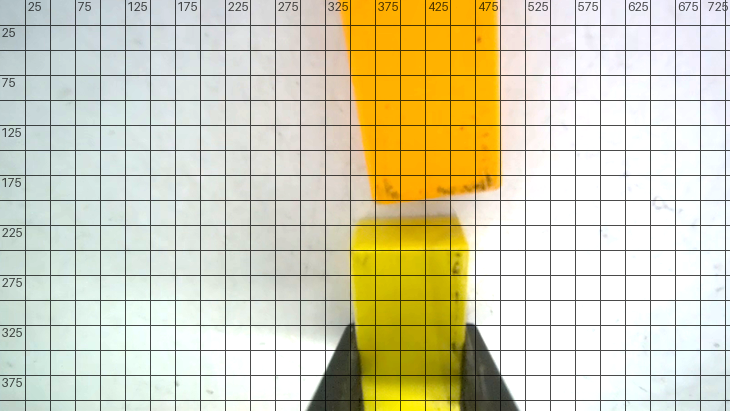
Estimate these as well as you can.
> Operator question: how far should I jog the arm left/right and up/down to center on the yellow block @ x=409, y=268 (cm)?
0.0 right, then 3.6 up
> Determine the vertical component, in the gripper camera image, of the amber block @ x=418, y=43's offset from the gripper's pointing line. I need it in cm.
8.1 up
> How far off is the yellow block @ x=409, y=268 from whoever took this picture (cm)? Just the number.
7.1
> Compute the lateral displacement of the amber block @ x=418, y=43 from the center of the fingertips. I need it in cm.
0.2 right
